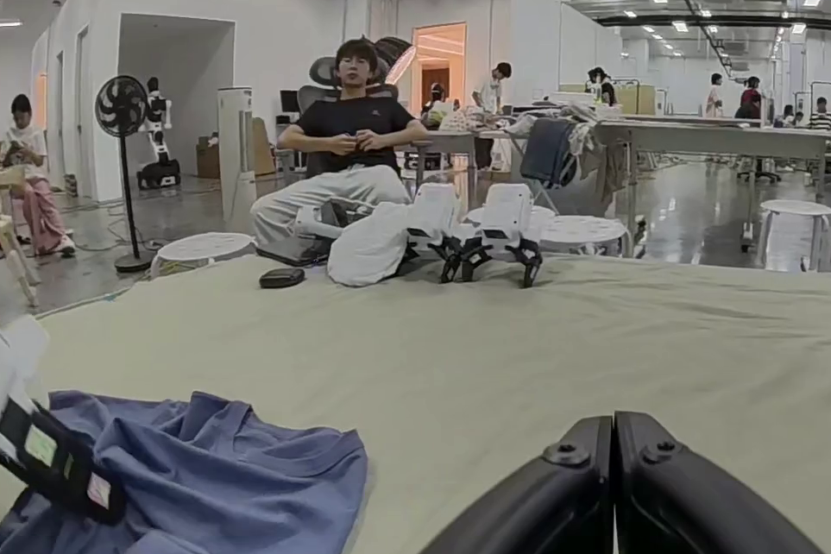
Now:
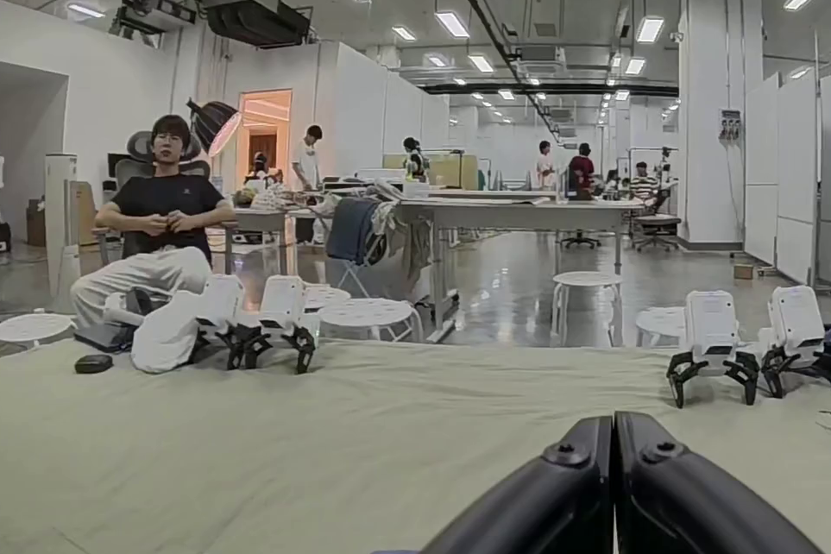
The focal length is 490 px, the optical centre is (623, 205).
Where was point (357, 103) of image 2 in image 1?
[531, 35]
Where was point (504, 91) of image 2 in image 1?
[678, 23]
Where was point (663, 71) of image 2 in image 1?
out of view
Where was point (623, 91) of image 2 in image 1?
[799, 25]
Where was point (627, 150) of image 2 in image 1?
[806, 85]
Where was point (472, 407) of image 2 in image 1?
[736, 329]
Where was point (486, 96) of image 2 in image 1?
[658, 28]
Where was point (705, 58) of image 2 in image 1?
out of view
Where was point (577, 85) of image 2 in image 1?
[751, 18]
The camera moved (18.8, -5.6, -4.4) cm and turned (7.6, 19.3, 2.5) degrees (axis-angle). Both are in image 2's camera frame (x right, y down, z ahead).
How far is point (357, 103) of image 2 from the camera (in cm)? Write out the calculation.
In image 1: (531, 35)
Lens distortion: too large to triangulate
Depth by eye ≈ 659.8 cm
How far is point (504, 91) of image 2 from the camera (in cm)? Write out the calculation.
In image 1: (678, 23)
Lens distortion: too large to triangulate
Depth by eye ≈ 750.5 cm
